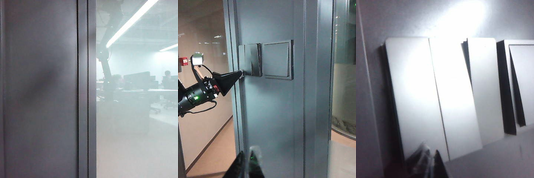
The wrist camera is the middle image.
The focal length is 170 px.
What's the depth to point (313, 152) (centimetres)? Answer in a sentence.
The photo places point (313, 152) at a depth of 39.7 centimeters.
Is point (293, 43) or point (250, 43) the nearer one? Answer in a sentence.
In the depth comparison of point (293, 43) and point (250, 43), the closer one is point (293, 43).
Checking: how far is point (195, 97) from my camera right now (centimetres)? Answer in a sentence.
The z-distance from the camera to point (195, 97) is 44.3 centimeters.
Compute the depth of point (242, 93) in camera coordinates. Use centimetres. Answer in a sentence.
From where the picture was taken, point (242, 93) is about 55.6 centimeters away.
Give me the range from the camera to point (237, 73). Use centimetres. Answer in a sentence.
The photo places point (237, 73) at a depth of 48.5 centimeters.
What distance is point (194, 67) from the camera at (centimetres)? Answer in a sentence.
Point (194, 67) has a depth from the camera of 42.4 centimeters.
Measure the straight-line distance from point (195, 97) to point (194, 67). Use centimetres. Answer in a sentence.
Point (195, 97) and point (194, 67) sit about 8.0 centimeters from each other.
